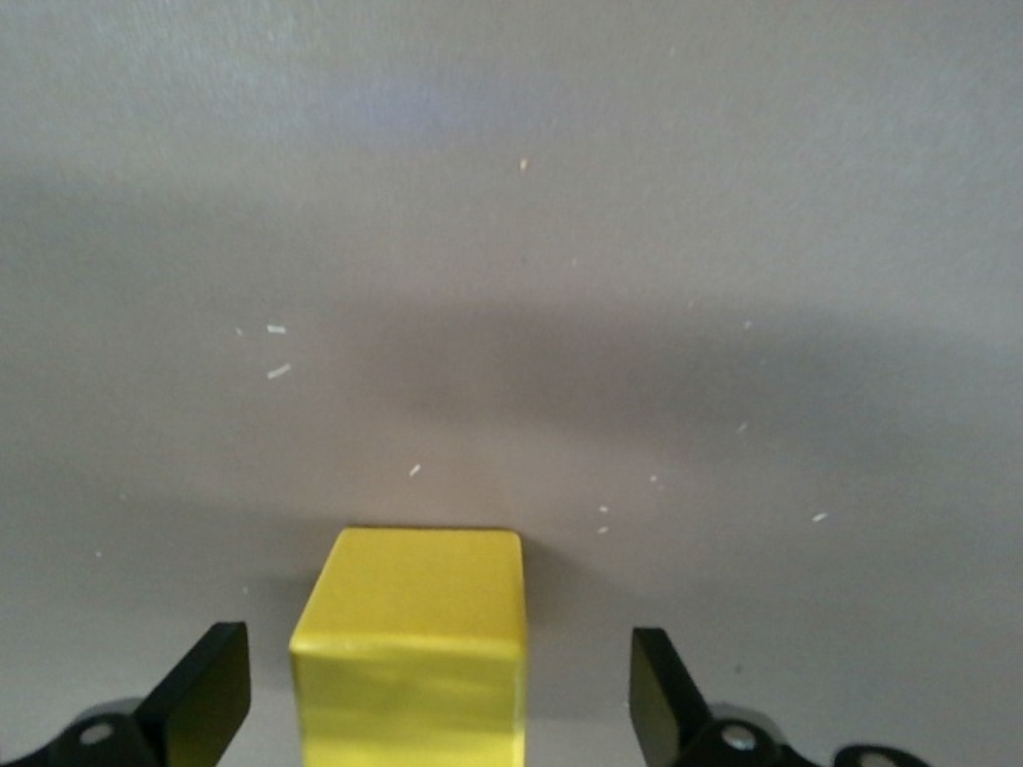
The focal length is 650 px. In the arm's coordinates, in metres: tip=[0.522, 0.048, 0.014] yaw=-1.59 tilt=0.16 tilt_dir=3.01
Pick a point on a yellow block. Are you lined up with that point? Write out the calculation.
Yellow block: pixel (414, 661)
Where the gripper would land: (445, 643)
Offset right in the picture ≈ -0.005 m
Offset up in the picture ≈ 0.012 m (measured in the arm's xy plane; from this camera angle, the point appears below the landing spot)
Picture right, in the arm's axes = (cos(yaw), sin(yaw)) = (cos(-1.59), sin(-1.59)) = (-0.019, -1.000)
Picture up, in the arm's axes = (-sin(yaw), cos(yaw)) = (1.000, -0.019)
Move = offset right · picture right + offset up · picture up = -0.005 · (-0.019, -1.000) + 0.012 · (1.000, -0.019) = (0.012, 0.005) m
New position = tip + move = (0.522, 0.048) + (0.012, 0.005) = (0.534, 0.053) m
Length of the move = √(0.012² + 0.005²) = 0.013 m
Lined up (within 0.02 m)? 0.013 < 0.02, so yes
